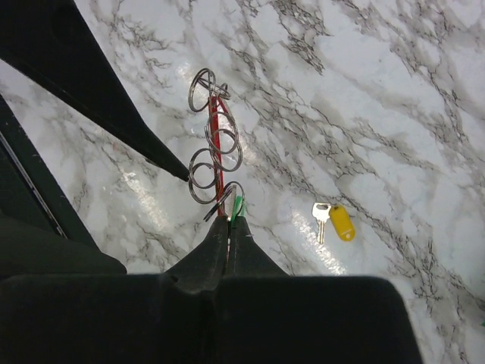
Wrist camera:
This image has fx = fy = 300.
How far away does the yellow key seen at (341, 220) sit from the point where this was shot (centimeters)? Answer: 38cm
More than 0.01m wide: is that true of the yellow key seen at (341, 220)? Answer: yes
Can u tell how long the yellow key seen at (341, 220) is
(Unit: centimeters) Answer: 5cm
